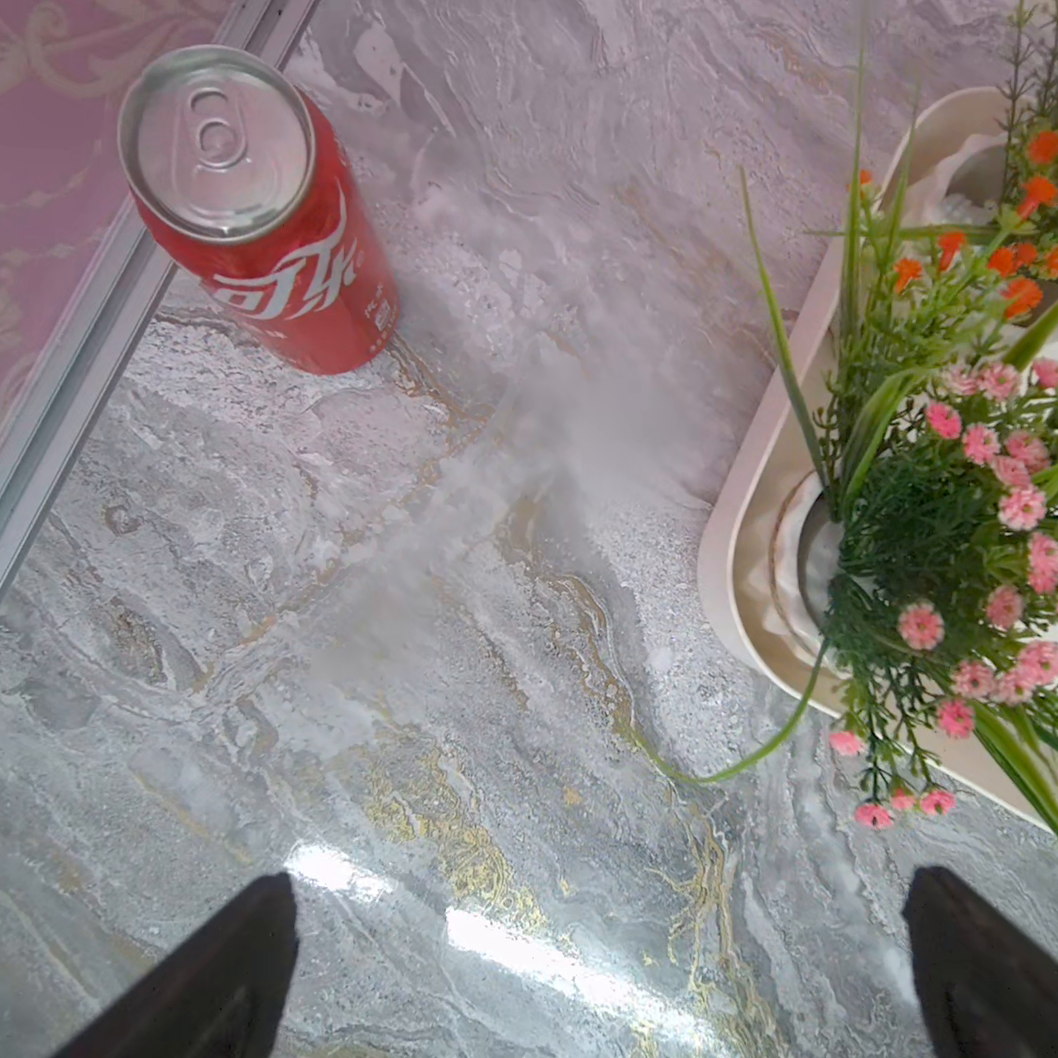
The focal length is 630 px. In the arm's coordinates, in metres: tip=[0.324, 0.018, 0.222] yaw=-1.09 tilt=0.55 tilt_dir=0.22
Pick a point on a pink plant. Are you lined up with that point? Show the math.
Pink plant: at (1007, 535)
Going straight down, the gripper lands at: (538, 685)
Offset right in the picture ~ 0.116 m
Offset up in the picture ~ 0.056 m
Picture right, in the arm's axes = (cos(yaw), sin(yaw)) = (cos(-1.09), sin(-1.09)) = (0.462, -0.887)
Picture up, in the arm's axes = (-sin(yaw), cos(yaw)) = (0.887, 0.462)
Move = offset right * picture right + offset up * picture up = 0.116 * (0.462, -0.887) + 0.056 * (0.887, 0.462) = (0.103, -0.077) m
Goal = tip + move = (0.324, 0.018) + (0.103, -0.077) = (0.427, -0.059) m
Distance to move = sqrt(0.103**2 + (-0.077)**2) = 0.129 m
Lined up (within 0.02 m)? 0.129 >= 0.02, so no
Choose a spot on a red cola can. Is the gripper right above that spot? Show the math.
Red cola can: at (256, 203)
Going straight down, the gripper lands at: (538, 685)
Offset right in the picture ~ -0.088 m
Offset up in the picture ~ 0.150 m
Picture right, in the arm's axes = (cos(yaw), sin(yaw)) = (cos(-1.09), sin(-1.09)) = (0.462, -0.887)
Picture up, in the arm's axes = (-sin(yaw), cos(yaw)) = (0.887, 0.462)
Move = offset right * picture right + offset up * picture up = -0.088 * (0.462, -0.887) + 0.150 * (0.887, 0.462) = (0.092, 0.147) m
Goal = tip + move = (0.324, 0.018) + (0.092, 0.147) = (0.416, 0.165) m
Distance to move = sqrt(0.092**2 + 0.147**2) = 0.173 m
Lined up (within 0.02 m)? 0.173 >= 0.02, so no
